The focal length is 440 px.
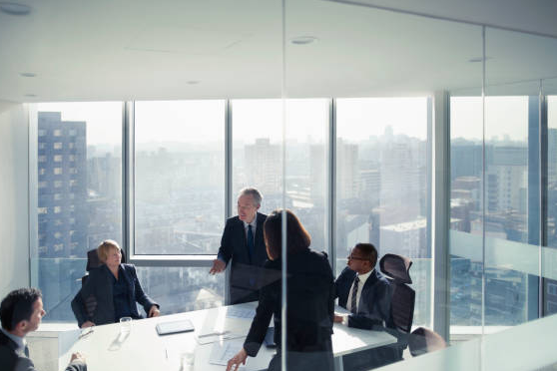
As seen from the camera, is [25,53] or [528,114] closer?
[25,53]

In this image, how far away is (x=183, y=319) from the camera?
324 cm

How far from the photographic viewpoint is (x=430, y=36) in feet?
9.06

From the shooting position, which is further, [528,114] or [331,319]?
[528,114]

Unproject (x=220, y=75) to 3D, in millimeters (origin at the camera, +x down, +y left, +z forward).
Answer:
(-858, 454, 3442)

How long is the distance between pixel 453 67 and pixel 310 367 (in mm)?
2248

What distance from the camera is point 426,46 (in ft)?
9.42

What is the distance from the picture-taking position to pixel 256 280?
307cm

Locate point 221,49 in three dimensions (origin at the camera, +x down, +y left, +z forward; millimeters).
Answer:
(-855, 361, 2779)

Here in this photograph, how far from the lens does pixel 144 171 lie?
5.09 metres

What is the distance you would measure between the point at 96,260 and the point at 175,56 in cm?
141

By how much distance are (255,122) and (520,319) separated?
262 centimetres

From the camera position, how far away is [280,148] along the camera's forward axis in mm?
2471

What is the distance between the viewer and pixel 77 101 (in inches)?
101

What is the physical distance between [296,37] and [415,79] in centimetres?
99

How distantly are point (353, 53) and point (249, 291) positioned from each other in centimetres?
182

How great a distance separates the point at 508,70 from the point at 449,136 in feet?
2.81

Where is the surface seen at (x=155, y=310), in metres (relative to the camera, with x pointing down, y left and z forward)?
(1.00, 0.98, 3.51)

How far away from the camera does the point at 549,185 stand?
3676 mm

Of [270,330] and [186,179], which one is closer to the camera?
[270,330]

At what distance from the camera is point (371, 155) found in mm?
2911

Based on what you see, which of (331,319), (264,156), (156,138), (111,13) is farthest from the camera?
(156,138)

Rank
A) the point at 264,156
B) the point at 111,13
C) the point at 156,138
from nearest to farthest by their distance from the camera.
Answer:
the point at 111,13 < the point at 264,156 < the point at 156,138
